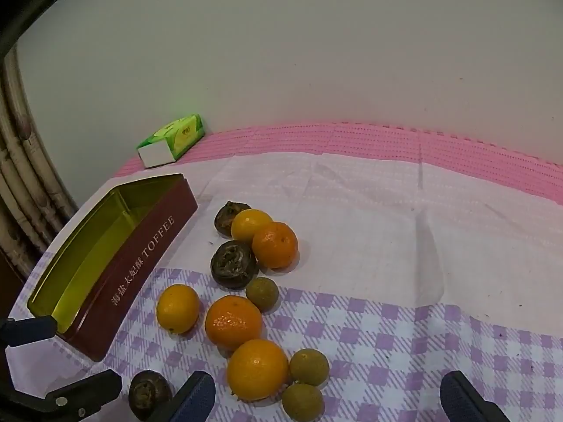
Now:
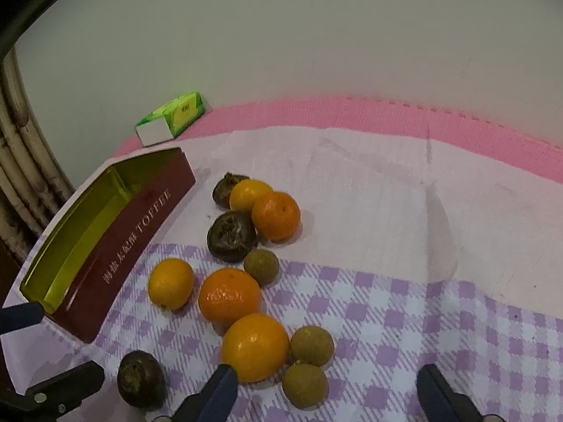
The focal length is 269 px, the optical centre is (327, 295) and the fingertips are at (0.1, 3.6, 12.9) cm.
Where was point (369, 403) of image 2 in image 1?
[361, 418]
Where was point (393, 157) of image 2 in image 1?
[386, 183]
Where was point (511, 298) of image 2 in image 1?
[496, 318]
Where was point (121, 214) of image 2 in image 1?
[128, 239]
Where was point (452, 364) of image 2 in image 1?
[437, 382]
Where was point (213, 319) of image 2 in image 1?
[218, 343]
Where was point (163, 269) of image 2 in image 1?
[171, 295]
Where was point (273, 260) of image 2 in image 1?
[272, 288]
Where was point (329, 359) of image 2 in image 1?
[324, 380]
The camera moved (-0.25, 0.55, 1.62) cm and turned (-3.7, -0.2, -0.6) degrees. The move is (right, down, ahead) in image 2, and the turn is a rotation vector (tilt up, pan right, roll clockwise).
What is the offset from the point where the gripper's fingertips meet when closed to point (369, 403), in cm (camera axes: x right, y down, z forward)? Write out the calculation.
Same point in image 1: (361, 418)
Lens distortion: small
Without the rotation = (361, 418) rotated by (3.7, 0.2, 0.6) degrees = (360, 398)
Shift in x = 360 − 369 = -9 px, too small to triangulate
Estimated depth ≈ 14.0 cm
Right of the camera ≈ 2.3 cm
Down from the camera ≈ 6.0 cm
Offset = (right, down, depth) − fingertips = (2.3, 6.0, 14.0) − (0.1, 3.6, 12.9) = (2.2, 2.4, 1.1) cm
Is that point where the fingertips would close? no
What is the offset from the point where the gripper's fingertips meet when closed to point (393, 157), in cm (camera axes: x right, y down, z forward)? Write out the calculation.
Same point in image 1: (386, 183)
Lens distortion: too large to triangulate
Estimated depth ≈ 26.8 cm
Right of the camera ≈ 7.5 cm
Down from the camera ≈ -15.6 cm
Offset = (right, down, depth) − fingertips = (7.5, -15.6, 26.8) − (0.1, 3.6, 12.9) = (7.4, -19.2, 13.9) cm
Is that point where the fingertips would close? no
